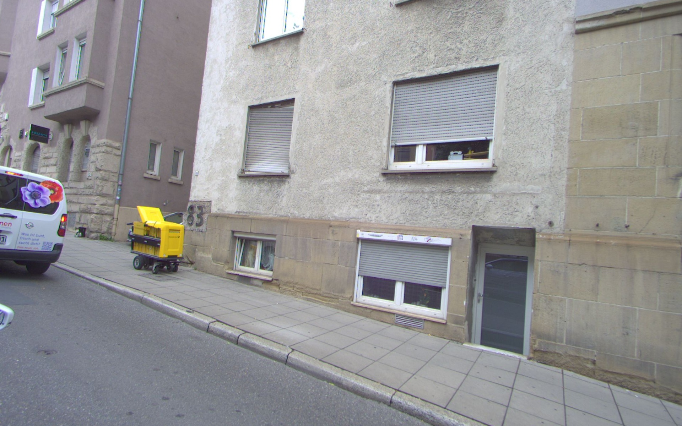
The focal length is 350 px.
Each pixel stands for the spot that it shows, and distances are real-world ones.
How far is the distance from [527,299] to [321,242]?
3.78 m

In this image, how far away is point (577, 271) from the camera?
4.82 metres

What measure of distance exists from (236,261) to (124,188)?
7.17 meters

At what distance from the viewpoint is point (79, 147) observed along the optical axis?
13466mm

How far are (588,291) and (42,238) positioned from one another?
28.6 feet

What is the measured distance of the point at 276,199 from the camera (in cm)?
790

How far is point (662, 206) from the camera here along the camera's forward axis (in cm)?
448

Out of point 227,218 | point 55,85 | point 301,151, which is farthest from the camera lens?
point 55,85

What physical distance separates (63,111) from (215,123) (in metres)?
8.33

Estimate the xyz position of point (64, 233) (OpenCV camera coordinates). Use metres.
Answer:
(-5.10, 0.19, 6.41)

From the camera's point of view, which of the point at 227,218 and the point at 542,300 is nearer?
the point at 542,300

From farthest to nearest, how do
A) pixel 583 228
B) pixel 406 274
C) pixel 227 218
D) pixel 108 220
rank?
pixel 108 220 > pixel 227 218 > pixel 406 274 > pixel 583 228

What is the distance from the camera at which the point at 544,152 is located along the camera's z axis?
17.2ft

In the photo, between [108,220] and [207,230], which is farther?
[108,220]

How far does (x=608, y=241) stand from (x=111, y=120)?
47.4ft

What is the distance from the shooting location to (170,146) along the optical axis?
560 inches

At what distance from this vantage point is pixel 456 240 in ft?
18.6

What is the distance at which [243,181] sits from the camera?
8.54 m

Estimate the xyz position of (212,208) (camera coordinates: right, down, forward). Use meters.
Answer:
(-3.34, -0.35, 9.00)

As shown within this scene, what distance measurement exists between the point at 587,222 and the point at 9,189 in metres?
10.5

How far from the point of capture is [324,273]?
273 inches

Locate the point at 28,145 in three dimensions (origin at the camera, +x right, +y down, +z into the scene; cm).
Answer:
(-1443, -341, 1611)

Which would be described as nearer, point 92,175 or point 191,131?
point 92,175
